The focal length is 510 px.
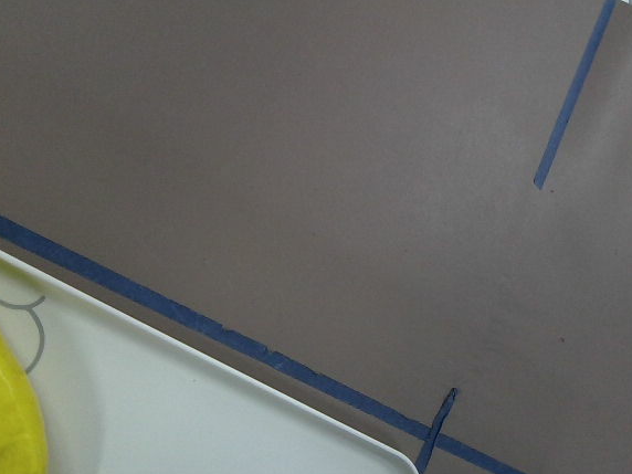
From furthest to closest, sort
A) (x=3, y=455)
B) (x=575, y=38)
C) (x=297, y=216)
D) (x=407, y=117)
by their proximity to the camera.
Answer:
(x=575, y=38), (x=407, y=117), (x=297, y=216), (x=3, y=455)

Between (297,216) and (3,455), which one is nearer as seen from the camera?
(3,455)

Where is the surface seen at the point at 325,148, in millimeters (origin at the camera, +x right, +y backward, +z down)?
(6, -339, -58)

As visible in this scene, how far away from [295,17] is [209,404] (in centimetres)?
24.9

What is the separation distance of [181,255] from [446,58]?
237 millimetres

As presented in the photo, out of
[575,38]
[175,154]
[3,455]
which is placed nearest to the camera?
[3,455]

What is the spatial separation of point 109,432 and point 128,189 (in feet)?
0.442

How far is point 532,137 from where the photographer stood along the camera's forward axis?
1.314 ft

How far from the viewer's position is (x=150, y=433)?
28.8cm

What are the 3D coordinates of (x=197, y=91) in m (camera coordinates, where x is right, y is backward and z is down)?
(-0.071, -0.312, -0.087)

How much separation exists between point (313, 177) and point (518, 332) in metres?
0.198

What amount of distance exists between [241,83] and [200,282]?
12.5 cm

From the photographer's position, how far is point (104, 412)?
0.920ft

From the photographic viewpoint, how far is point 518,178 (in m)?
0.394

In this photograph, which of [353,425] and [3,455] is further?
[353,425]

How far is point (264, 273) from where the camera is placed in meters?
0.319

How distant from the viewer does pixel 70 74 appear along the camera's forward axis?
0.288 metres

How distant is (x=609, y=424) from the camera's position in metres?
0.413

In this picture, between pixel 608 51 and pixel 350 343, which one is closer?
pixel 350 343

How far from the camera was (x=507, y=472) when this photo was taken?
14.74 inches

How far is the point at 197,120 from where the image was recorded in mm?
311

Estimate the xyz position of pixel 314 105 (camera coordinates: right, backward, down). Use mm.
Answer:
(-1, -338, -86)

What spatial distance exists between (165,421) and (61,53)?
212 millimetres
